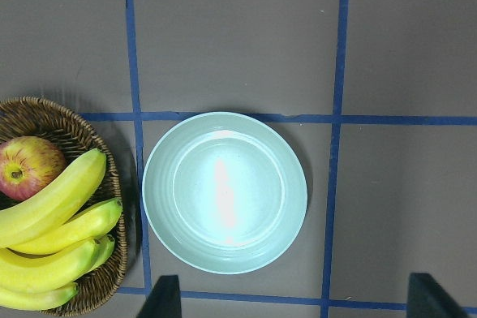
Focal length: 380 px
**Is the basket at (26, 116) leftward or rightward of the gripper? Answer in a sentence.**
In this image, the basket at (26, 116) sits on the gripper's left.

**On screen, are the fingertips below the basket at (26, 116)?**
Yes.

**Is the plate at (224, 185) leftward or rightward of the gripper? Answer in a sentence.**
In this image, the plate at (224, 185) sits on the gripper's left.

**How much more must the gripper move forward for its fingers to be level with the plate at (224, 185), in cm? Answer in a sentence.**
Moving straight along its axis, the tool tip reaches the level of the plate at (224, 185) after 31 centimeters.

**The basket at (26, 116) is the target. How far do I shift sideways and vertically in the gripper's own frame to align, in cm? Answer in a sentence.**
Aligning the claw with the basket at (26, 116) in the gripper's frame takes 30 centimeters to the left and 6 centimeters up.

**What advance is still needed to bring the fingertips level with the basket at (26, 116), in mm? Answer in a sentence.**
Along the tool axis, the basket at (26, 116) sits beyond the tool tip by 304 millimeters.

